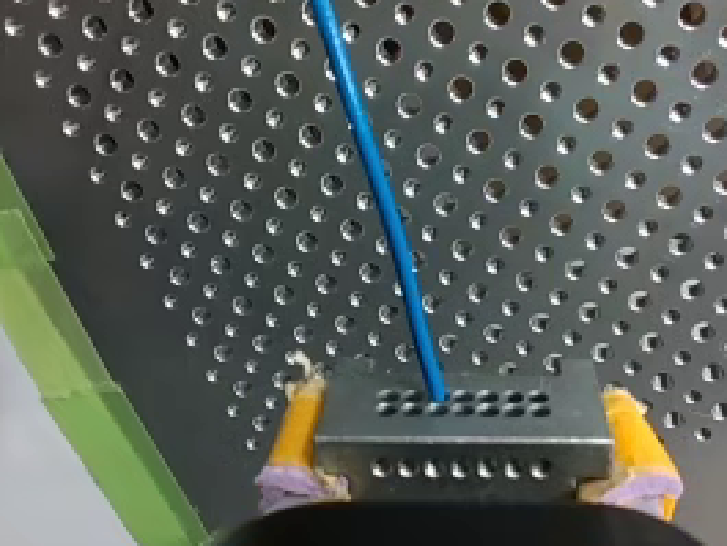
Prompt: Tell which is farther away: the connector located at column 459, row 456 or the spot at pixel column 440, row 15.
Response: That's the spot at pixel column 440, row 15.

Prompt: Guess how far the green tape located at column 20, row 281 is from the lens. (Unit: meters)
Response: I'd estimate 0.378 meters.

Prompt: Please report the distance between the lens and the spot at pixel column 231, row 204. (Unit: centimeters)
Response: It's roughly 33.5 centimeters from the lens.

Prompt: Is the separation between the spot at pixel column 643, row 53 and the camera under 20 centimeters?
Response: no

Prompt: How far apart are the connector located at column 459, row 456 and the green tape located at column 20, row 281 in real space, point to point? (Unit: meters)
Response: Somewhere around 0.305 meters.

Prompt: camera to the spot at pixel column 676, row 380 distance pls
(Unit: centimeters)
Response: About 32.7 centimeters from the camera.

